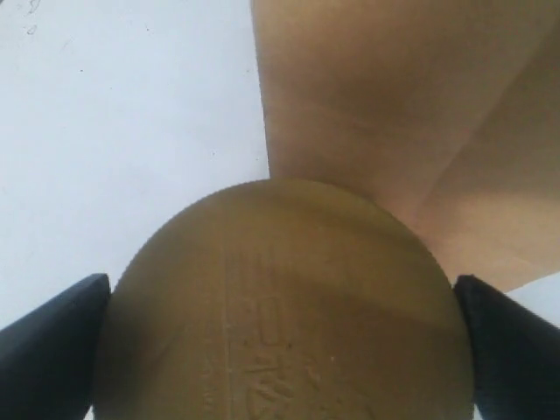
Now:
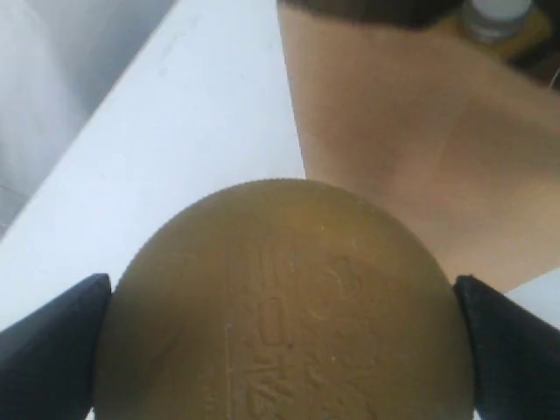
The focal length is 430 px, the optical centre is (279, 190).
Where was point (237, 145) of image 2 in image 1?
[147, 110]
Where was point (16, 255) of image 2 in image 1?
out of view
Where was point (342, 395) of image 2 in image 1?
moved
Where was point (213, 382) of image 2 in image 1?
moved
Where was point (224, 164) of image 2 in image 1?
[131, 138]
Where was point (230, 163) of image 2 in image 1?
[140, 135]
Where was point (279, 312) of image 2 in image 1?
moved
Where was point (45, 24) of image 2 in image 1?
out of view
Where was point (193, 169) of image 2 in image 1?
[86, 148]
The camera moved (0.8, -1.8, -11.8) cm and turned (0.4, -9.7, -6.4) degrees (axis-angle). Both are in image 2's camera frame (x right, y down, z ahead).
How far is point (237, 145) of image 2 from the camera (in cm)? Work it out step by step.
Match in image 1: (147, 110)
Lens distortion: small
Corrected for the turn = (147, 110) rotated by (-0.4, 9.7, 6.4) degrees = (232, 106)
Shift in y = 106 - 145 = -39 px
Pixels from centre = 106 - 190 = -84 px
Depth = (focal length × move down - pixels from centre × move ahead) / shift = (430 × (-1.8) - (-84) × (-11.8)) / (-39) = (-774 - 991.2) / (-39) = -1765.2 / (-39) = 45.3 cm
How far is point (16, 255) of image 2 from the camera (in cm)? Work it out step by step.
Match in image 1: out of view, so can't triangulate
Depth by eye ≈ 44.2 cm
